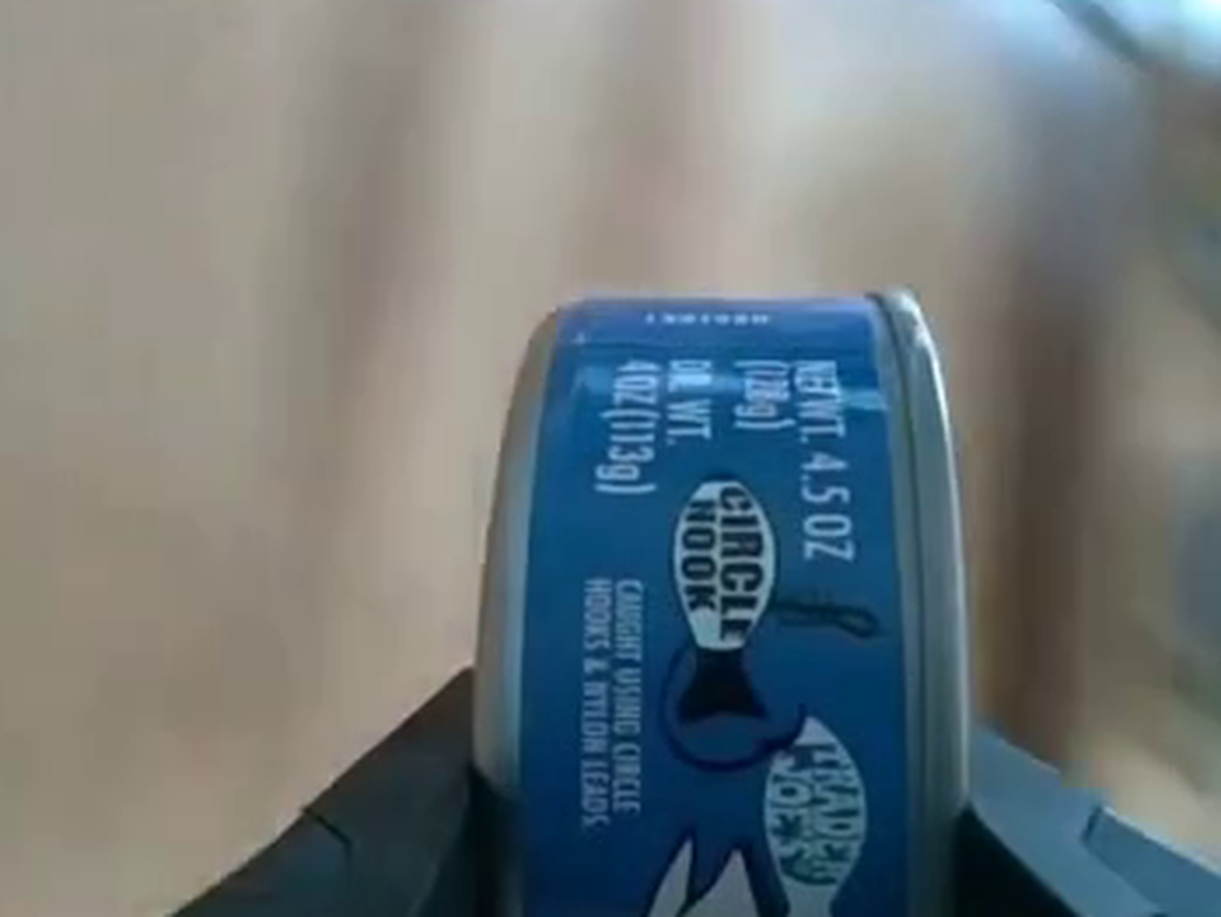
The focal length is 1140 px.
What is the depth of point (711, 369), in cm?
8.9
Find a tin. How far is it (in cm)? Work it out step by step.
Location: (722, 624)
Opposite edges: (477, 722), (963, 722)
Size in the image = 963 - 477 = 486 px
Actual size ~ 3.4 cm
Depth = focal length * actual size / size in the image = 1140 * 3.4 / 486 = 8.0 cm
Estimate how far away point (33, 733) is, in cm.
14.7
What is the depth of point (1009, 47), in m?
0.317
